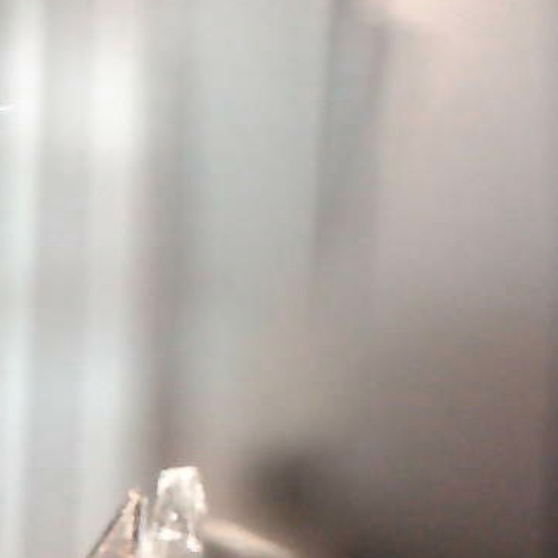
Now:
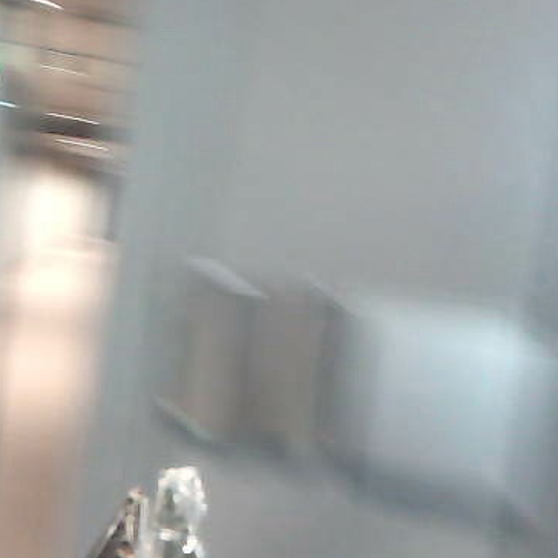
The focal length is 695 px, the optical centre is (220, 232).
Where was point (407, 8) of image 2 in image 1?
out of view
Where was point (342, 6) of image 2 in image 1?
out of view
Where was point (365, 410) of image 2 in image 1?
out of view
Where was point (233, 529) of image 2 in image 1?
out of view
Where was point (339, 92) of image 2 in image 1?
out of view
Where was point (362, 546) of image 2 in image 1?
out of view
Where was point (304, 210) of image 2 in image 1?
out of view
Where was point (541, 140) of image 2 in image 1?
out of view
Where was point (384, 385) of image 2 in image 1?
out of view
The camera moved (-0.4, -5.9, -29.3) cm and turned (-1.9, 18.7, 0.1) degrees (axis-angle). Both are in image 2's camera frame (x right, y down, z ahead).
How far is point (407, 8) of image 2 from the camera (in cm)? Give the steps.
Match in image 1: out of view, so can't triangulate
Depth by eye ≈ 36.5 cm
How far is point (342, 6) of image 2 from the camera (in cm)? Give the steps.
Match in image 1: out of view, so can't triangulate
Depth by eye ≈ 37.6 cm
